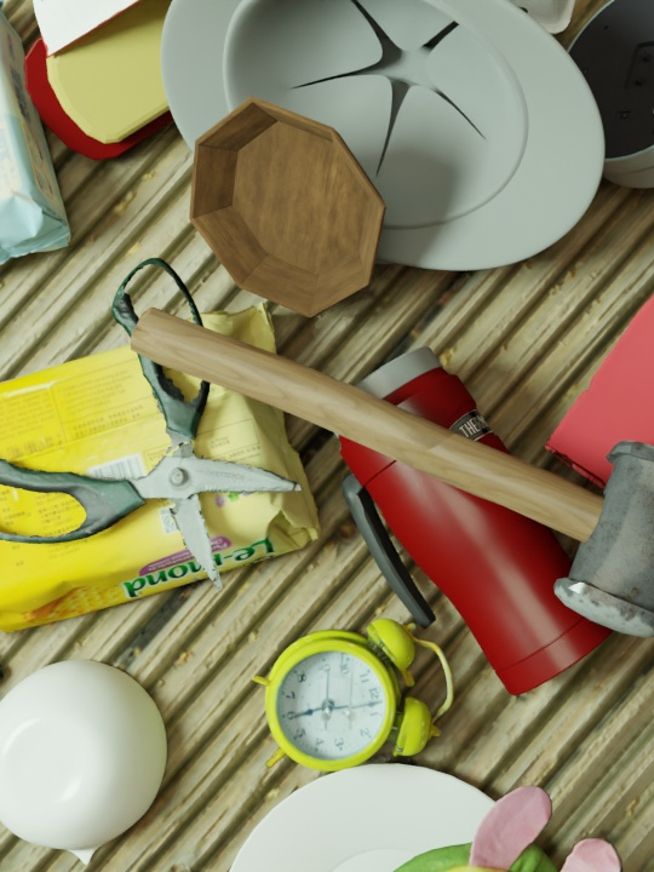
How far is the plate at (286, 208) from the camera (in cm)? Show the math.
Opposite edges: (224, 117), (351, 296)
Real size across the view ≈ 13.0 cm
Size in pixels = √((351 - 224)² + (296 - 117)²) = 219 px
Focal length ≈ 1110 px
Depth = focal length × real size / size in pixels = 1110 × 13.0 / 219 = 65.9 cm
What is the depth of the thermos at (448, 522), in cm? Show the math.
Opposite edges: (367, 375), (543, 683)
Real size across the view ≈ 21.2 cm
Size in pixels = √((543 - 367)² + (683 - 375)²) = 355 px
Depth = focal length × real size / size in pixels = 1110 × 21.2 / 355 = 66.3 cm
